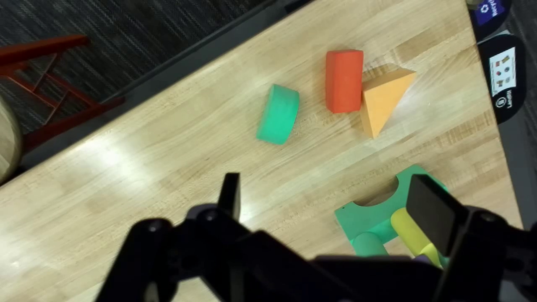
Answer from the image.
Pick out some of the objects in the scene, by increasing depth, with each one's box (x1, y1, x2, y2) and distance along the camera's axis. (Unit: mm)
1. red rectangular block: [326, 50, 364, 113], 379 mm
2. orange triangular block: [360, 69, 416, 138], 398 mm
3. green cylinder block: [351, 232, 388, 257], 416 mm
4. green arch block: [335, 165, 447, 255], 461 mm
5. red wooden chair: [0, 35, 125, 153], 834 mm

